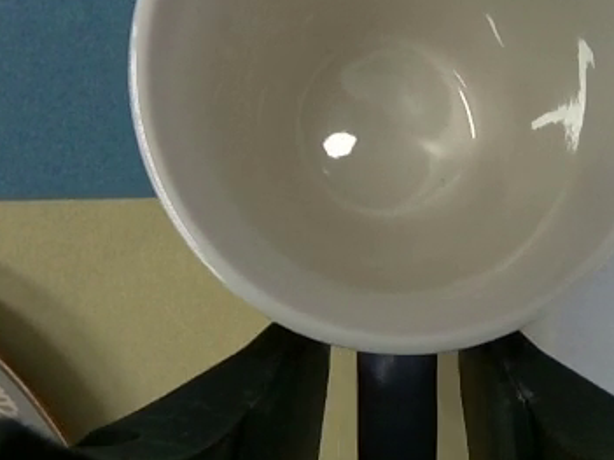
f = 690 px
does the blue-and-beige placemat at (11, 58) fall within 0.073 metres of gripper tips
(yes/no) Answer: No
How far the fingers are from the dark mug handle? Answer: Approximately 0.036 metres
